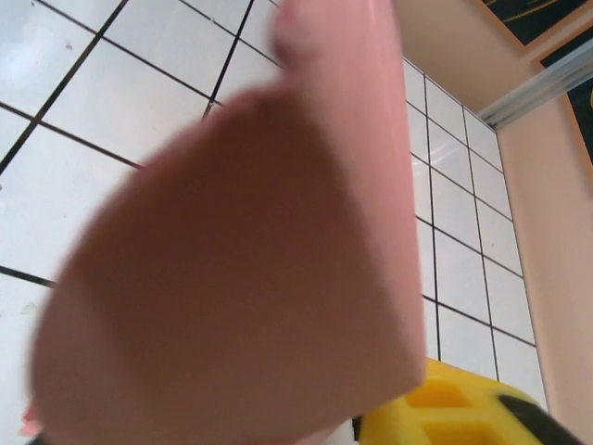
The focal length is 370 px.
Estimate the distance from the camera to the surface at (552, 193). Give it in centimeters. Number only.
59.2
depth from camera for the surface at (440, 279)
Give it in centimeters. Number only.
42.5
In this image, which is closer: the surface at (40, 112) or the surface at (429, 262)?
surface at (40, 112)
